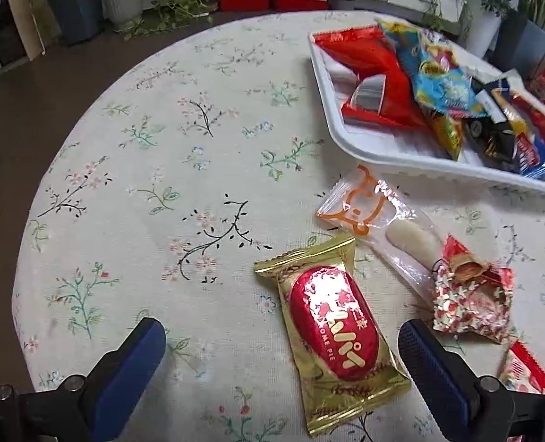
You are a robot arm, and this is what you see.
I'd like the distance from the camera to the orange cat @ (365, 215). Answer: 15.7 centimeters
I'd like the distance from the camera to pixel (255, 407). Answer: 11.5 centimeters
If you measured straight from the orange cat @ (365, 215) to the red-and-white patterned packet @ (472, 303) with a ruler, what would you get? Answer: 7.7 centimeters
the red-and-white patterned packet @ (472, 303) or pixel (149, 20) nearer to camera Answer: the red-and-white patterned packet @ (472, 303)
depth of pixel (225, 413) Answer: 11.4 centimeters
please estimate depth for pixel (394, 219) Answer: 15.3 centimeters
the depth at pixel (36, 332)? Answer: 12.7 centimeters
